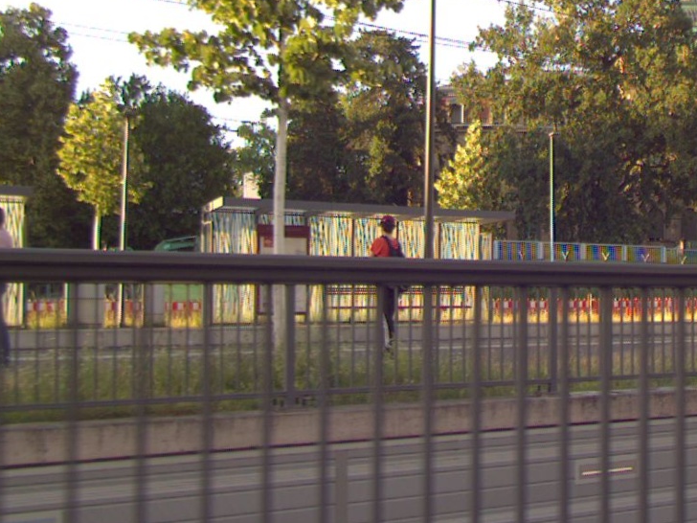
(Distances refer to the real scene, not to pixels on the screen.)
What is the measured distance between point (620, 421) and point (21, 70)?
213 ft

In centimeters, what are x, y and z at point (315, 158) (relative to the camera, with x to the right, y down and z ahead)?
(-242, -804, 7807)

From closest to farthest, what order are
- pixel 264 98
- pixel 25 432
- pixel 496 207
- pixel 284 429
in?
pixel 25 432
pixel 284 429
pixel 264 98
pixel 496 207

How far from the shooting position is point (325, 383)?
8.63m

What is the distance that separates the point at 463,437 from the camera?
793 centimetres

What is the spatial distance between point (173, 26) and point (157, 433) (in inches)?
153

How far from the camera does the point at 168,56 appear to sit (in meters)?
9.78

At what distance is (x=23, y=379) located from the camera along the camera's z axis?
23.7 ft

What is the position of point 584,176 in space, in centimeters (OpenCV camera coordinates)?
(1537, -529, 5982)

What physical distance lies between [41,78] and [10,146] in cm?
436

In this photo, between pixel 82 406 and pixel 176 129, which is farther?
pixel 176 129

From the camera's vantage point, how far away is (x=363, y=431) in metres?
7.65

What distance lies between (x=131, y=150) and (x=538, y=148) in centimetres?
4681

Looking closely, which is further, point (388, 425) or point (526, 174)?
point (526, 174)

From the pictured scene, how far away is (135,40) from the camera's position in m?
9.75

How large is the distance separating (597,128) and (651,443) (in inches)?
2083

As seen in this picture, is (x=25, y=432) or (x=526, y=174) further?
(x=526, y=174)

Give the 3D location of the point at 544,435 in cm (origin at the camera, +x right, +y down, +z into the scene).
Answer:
(175, 149, 821)

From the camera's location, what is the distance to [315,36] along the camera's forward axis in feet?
28.8

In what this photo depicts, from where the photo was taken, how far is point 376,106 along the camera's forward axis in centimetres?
7974

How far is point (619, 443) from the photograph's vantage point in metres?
8.48

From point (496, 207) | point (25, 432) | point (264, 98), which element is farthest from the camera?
point (496, 207)

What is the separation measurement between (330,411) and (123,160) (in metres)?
15.7
